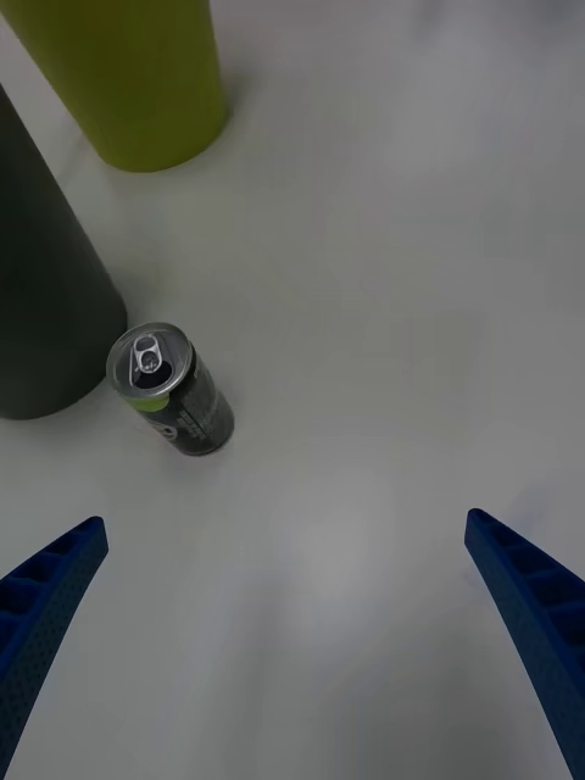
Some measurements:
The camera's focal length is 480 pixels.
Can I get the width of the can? approximately 48 mm
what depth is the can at approximately 278 mm
